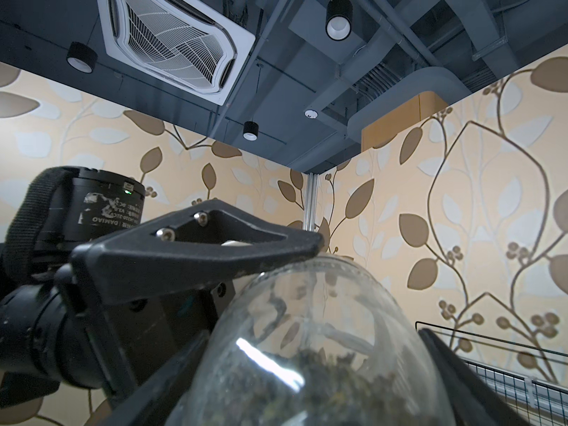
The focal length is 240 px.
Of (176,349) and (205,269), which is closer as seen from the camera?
(205,269)

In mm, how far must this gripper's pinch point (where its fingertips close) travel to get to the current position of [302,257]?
33

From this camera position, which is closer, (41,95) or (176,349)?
(176,349)

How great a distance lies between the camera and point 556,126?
1.145ft

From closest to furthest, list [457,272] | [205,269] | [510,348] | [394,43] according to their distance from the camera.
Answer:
1. [205,269]
2. [510,348]
3. [457,272]
4. [394,43]

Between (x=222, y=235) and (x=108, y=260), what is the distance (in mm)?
53

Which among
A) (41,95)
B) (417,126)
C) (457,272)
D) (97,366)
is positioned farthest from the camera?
(41,95)

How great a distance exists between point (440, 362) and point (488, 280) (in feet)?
1.548

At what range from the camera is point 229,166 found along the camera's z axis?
89.8 centimetres

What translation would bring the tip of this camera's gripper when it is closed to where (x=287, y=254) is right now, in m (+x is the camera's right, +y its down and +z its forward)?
(-0.010, -0.034, 0.000)

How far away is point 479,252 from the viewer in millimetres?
423

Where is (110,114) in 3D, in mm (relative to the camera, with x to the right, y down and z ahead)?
(-501, -269, 761)

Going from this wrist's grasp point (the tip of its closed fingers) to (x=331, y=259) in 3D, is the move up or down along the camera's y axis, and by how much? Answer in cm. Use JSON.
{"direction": "up", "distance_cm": 3.1}

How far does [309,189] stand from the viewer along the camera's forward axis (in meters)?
1.033

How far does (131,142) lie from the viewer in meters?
0.772

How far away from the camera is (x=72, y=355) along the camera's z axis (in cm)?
14.7

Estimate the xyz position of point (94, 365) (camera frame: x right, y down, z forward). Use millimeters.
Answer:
(-90, 69, 128)

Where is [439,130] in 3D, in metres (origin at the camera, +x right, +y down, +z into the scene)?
(0.391, -0.193, 0.552)

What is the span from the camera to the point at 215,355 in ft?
0.258

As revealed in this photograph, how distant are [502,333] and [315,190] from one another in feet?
2.479

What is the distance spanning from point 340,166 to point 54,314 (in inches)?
33.78

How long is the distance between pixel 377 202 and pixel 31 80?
0.978 metres

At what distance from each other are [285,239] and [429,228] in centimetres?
54.3

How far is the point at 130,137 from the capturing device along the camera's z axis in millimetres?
773

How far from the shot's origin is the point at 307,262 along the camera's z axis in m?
0.096

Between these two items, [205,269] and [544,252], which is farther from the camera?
[544,252]

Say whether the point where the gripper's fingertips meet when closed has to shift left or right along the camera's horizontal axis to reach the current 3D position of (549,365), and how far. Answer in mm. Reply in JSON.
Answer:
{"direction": "right", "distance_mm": 382}
